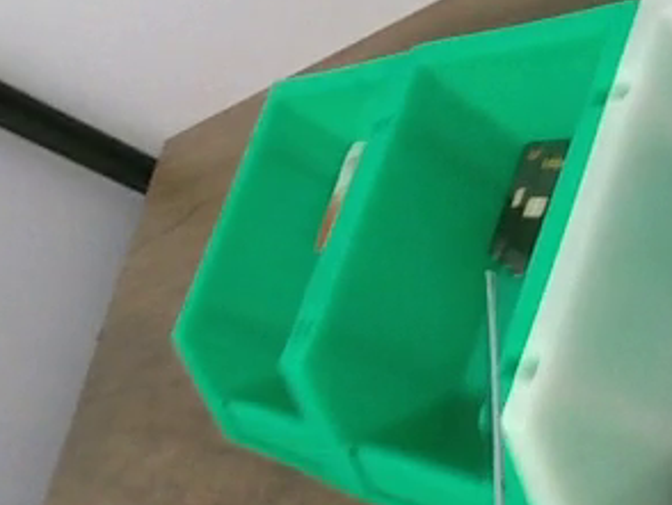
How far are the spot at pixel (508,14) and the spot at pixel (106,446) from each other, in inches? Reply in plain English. Roughly 16.5 inches in a straight line.
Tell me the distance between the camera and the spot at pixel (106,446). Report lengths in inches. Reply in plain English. Around 26.4 inches.
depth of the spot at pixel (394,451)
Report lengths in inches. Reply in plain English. I'd say 13.3 inches.
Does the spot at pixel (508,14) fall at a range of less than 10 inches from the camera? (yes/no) no
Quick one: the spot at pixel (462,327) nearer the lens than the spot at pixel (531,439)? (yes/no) no
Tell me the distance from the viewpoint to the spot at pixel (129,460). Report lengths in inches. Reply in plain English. That's 24.8 inches.
